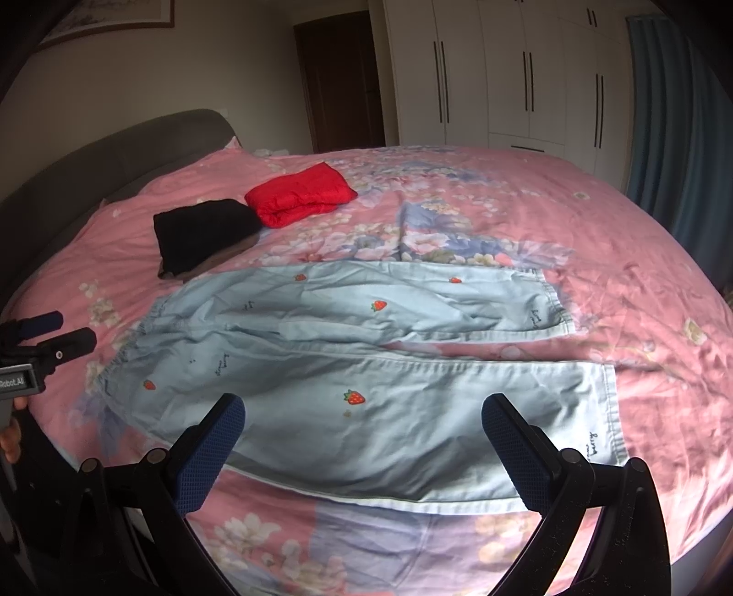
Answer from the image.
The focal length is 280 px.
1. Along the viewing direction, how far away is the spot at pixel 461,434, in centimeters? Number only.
22.9
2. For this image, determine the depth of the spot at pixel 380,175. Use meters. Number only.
0.797
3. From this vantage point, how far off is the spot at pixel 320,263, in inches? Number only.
17.6
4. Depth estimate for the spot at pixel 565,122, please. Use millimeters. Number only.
1556
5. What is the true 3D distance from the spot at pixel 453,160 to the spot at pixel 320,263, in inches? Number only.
33.6
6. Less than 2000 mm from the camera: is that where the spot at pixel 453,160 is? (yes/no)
yes
